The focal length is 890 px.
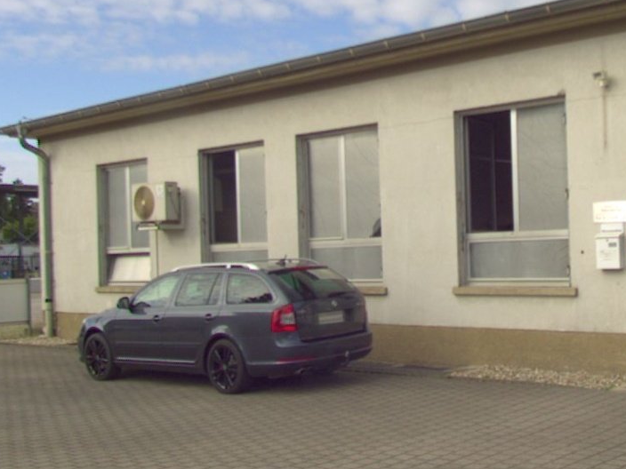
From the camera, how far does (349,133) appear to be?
12638mm

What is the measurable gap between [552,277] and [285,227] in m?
4.51

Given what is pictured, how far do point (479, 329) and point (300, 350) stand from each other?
8.57 feet

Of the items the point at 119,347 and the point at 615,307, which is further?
the point at 119,347

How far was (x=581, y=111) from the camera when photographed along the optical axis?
10.0m

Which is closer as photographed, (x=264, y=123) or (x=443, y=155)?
(x=443, y=155)

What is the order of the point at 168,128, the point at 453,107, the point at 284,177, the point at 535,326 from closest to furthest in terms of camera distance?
the point at 535,326 → the point at 453,107 → the point at 284,177 → the point at 168,128

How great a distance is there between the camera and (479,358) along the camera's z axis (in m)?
11.1

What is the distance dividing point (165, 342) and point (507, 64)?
5.29 meters

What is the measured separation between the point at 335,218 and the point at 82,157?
257 inches

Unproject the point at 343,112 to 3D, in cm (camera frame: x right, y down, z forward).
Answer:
(46, -170, 1272)

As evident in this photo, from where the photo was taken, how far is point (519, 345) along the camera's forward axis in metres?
10.7

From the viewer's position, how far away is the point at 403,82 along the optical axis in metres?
12.0

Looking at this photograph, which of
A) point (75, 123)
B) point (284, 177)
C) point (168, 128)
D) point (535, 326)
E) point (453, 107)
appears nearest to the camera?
point (535, 326)

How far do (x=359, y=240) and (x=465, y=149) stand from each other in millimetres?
2133

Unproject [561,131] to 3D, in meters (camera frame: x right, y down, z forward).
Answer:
(2.97, -1.19, 10.36)

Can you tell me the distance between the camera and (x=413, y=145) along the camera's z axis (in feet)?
38.7

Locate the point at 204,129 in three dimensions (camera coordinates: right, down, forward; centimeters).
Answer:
(-175, -169, 1492)

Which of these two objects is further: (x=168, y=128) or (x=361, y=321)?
(x=168, y=128)

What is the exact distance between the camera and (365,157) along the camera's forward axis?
41.6ft

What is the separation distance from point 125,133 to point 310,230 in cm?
483

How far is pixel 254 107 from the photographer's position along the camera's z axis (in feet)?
46.1

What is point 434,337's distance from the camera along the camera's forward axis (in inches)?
456
